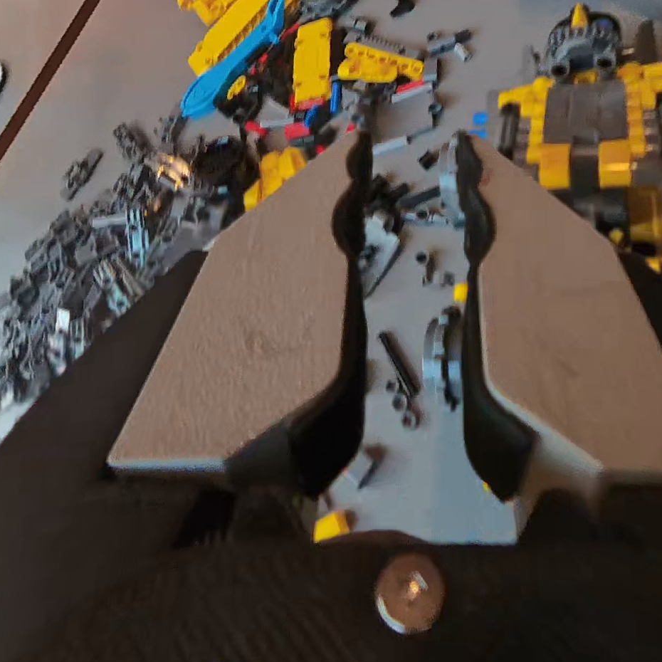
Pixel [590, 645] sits 5.2 centimeters from the camera.
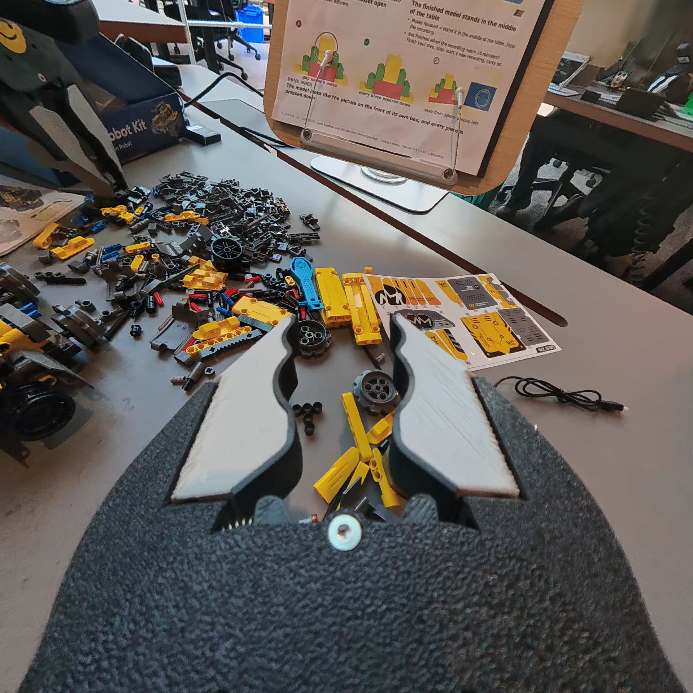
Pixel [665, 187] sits 114.8 centimeters from the camera.
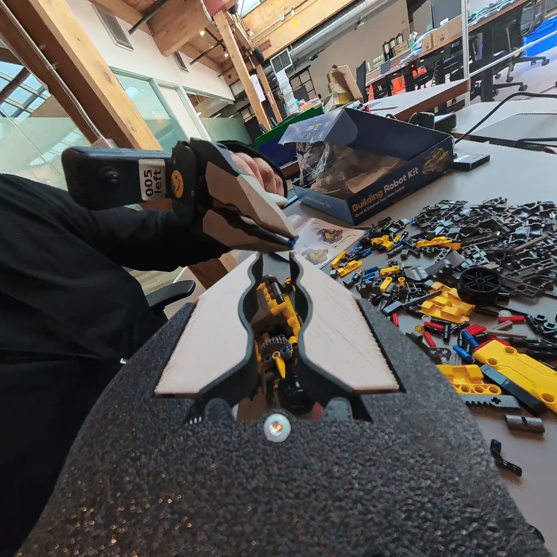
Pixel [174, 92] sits 447.5 centimeters from the camera.
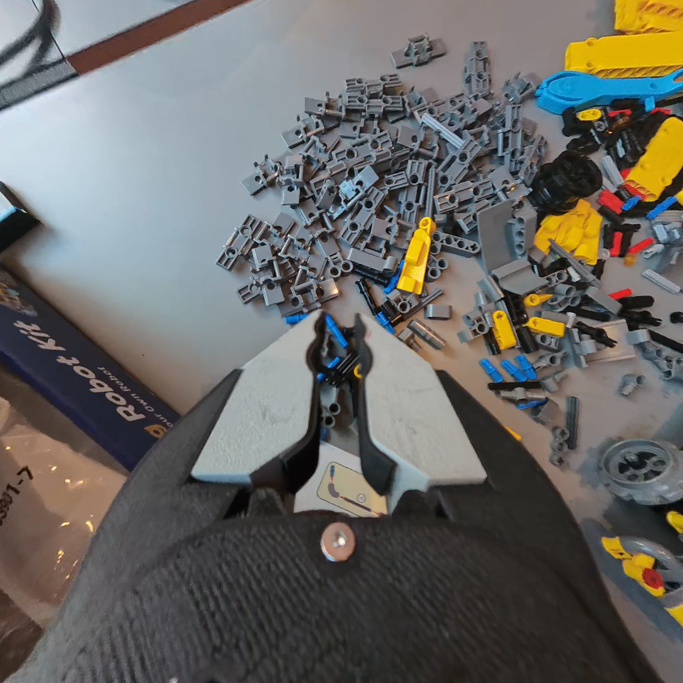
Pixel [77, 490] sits 10.8 centimeters from the camera.
